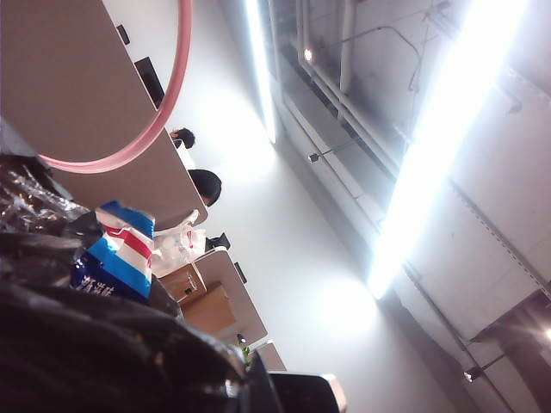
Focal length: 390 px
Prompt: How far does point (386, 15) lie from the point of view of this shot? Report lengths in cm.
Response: About 366.1 centimeters from the camera.

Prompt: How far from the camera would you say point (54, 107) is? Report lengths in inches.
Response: I'd say 25.9 inches.

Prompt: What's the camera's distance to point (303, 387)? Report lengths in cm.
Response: Roughly 20.7 centimeters from the viewpoint.

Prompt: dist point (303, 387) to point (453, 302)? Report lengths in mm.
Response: Looks like 4058 millimeters.

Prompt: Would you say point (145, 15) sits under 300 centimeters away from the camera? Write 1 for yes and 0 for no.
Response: 0

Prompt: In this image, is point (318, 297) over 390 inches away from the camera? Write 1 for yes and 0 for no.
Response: 0

